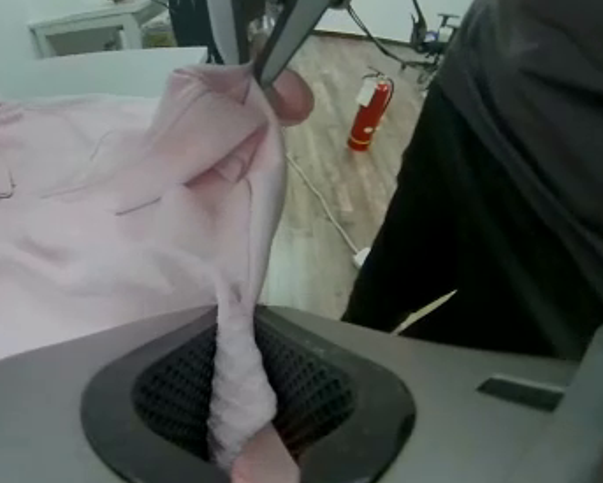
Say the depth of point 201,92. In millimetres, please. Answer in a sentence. Along the camera's viewing axis, point 201,92 is 143 millimetres out.
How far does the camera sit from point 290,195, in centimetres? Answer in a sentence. The range from the camera to point 290,195 is 123.0 centimetres.
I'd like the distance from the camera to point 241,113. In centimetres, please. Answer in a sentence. The distance between the lens and point 241,113 is 15.6 centimetres.
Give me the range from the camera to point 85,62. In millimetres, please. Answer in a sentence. Along the camera's viewing axis, point 85,62 is 334 millimetres out.
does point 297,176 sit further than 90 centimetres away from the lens Yes
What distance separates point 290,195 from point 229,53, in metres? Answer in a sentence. Point 229,53 lies at a distance from point 290,195 of about 1.084 metres.
